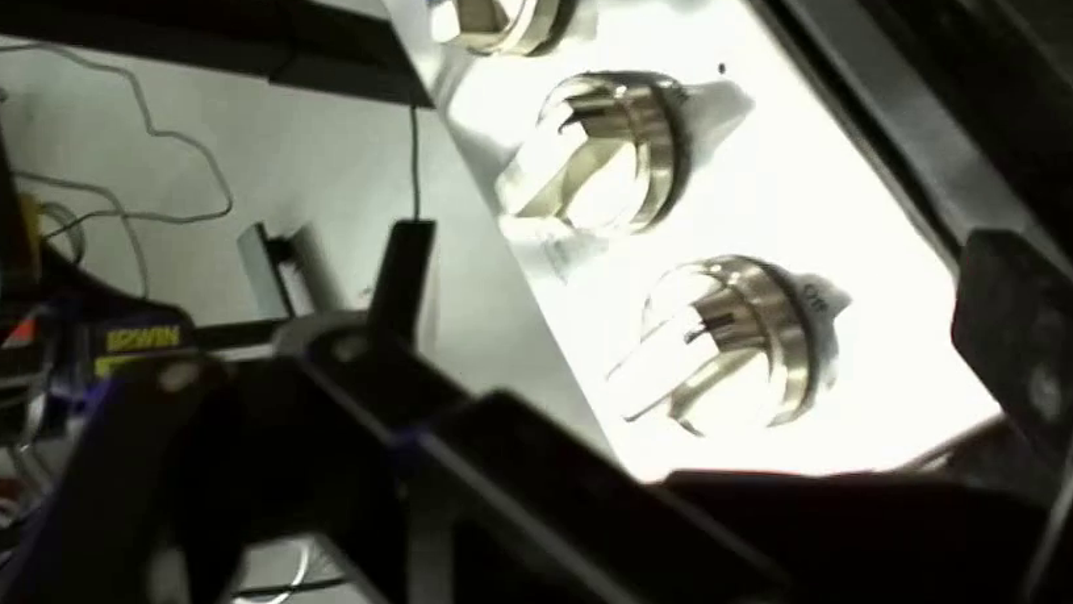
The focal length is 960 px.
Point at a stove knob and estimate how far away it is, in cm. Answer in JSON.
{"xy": [719, 367], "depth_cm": 25.1}
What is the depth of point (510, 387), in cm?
154.0
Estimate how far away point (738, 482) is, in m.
0.095
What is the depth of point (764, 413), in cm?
25.7
